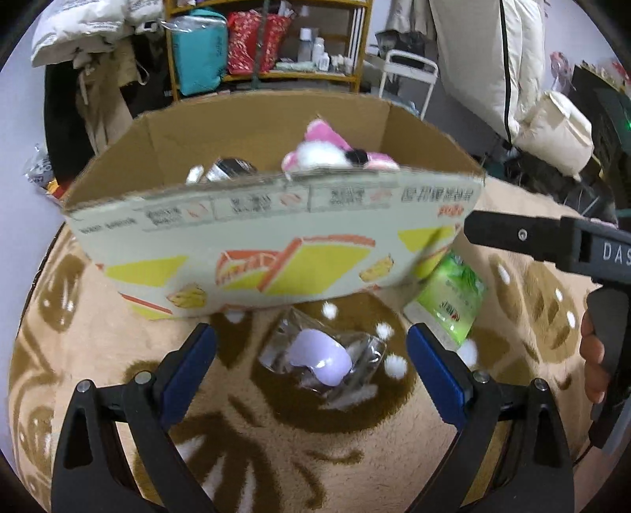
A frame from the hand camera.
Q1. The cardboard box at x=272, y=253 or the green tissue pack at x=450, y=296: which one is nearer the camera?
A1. the cardboard box

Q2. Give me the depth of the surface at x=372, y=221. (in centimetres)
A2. 12.0 cm

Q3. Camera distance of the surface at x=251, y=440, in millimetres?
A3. 120 mm

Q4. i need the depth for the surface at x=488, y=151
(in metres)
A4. 0.820 m

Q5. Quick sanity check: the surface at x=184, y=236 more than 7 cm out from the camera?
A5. yes

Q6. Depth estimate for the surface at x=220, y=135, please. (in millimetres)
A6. 191 mm

